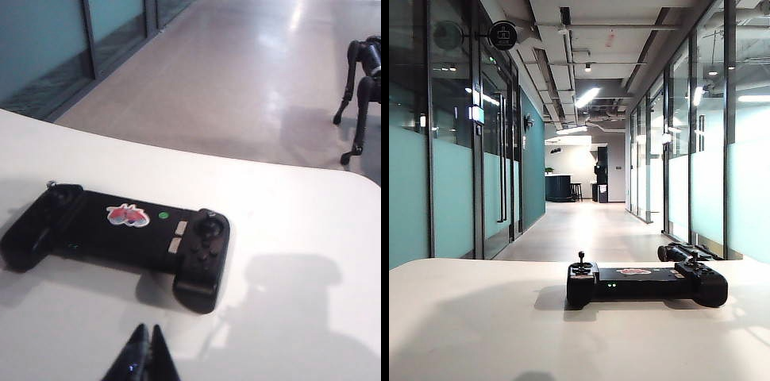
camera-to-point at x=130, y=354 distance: 0.083 m
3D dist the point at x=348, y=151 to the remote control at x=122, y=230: 1.668 m
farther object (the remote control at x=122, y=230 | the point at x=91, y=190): the point at x=91, y=190
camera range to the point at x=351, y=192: 0.472 m
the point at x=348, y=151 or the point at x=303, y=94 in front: the point at x=348, y=151
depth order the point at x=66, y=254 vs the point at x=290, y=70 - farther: the point at x=290, y=70
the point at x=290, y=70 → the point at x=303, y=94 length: 0.414 m
